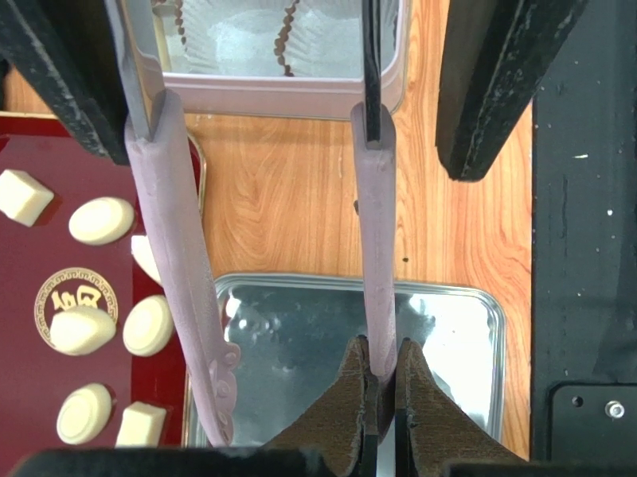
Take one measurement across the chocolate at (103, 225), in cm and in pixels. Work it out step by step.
Physical span ≈ 2.8 cm
Endpoints: (94, 198), (109, 242)
Apparent span = √((109 − 94)² + (242 − 198)²) = 46 px
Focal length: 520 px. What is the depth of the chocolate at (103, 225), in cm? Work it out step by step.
Depth = focal length × physical span ÷ apparent span = 520 × 2.8 ÷ 46 = 31.7 cm
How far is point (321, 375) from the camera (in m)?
0.319
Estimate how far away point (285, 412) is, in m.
0.320
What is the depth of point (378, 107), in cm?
7.0
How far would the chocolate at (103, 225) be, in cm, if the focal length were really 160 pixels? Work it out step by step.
Depth = focal length × physical span ÷ apparent span = 160 × 2.8 ÷ 46 = 9.7 cm
